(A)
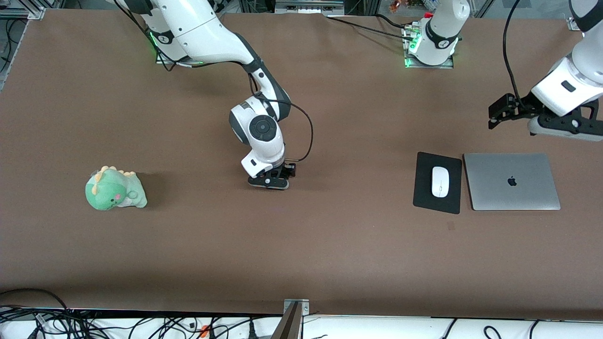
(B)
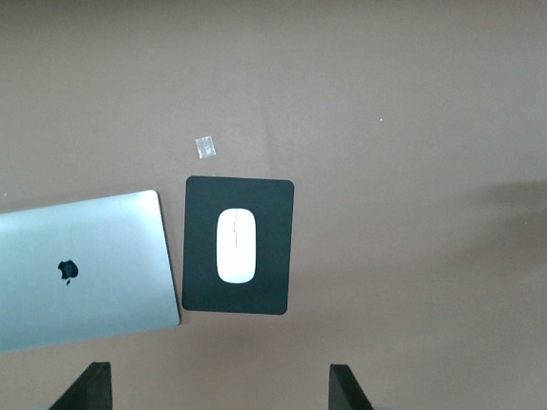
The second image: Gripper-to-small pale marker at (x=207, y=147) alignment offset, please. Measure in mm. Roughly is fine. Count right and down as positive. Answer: [-45, -155]
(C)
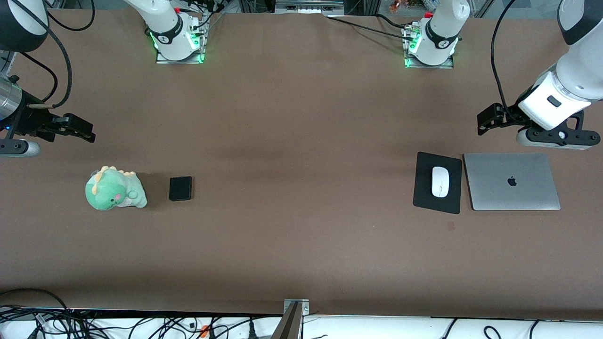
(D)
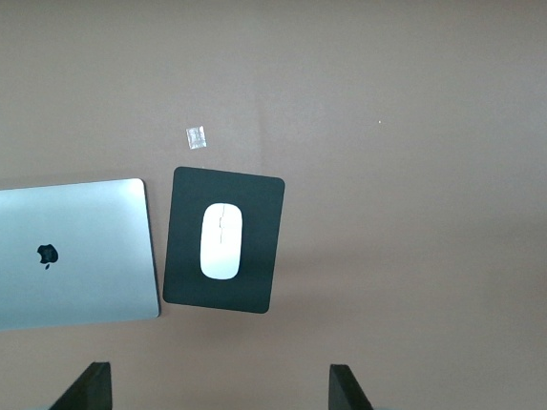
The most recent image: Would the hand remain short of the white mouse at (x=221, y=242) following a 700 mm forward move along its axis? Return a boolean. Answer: False
